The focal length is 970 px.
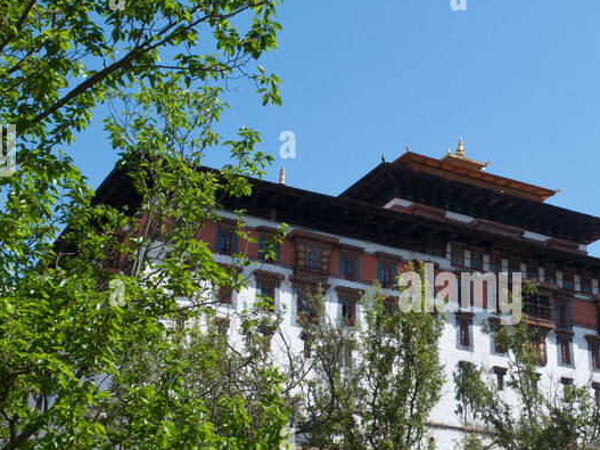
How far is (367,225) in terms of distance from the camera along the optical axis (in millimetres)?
50792

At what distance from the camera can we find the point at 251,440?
1002 centimetres

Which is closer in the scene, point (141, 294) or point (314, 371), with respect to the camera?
point (141, 294)

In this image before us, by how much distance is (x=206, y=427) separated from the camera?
29.3 ft

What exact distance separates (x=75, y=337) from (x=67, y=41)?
2.76 m

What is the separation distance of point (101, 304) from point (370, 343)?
12.5 metres

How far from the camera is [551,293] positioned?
176ft

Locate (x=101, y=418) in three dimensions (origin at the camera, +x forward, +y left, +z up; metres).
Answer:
(9.59, 1.88, -1.88)

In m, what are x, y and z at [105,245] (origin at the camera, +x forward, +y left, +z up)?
(10.53, 1.97, -0.24)

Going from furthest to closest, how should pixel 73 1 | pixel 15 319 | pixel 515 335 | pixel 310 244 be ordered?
pixel 310 244 > pixel 515 335 > pixel 73 1 > pixel 15 319

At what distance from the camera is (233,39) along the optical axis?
10.3 m

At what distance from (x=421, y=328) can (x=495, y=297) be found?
32.3 metres

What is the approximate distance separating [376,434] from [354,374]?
65.9 inches

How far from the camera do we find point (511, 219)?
59.1 metres

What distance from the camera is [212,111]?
11.6 meters

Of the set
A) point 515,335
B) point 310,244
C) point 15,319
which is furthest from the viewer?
point 310,244

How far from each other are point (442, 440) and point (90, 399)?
4009 cm

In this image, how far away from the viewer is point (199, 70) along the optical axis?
10.6 m

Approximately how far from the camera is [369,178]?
191 ft

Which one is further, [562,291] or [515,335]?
[562,291]

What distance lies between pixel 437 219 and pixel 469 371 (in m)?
33.3

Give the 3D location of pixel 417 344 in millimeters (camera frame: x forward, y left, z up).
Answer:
(20526, -2495, -2546)

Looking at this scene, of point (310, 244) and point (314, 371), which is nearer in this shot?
point (314, 371)
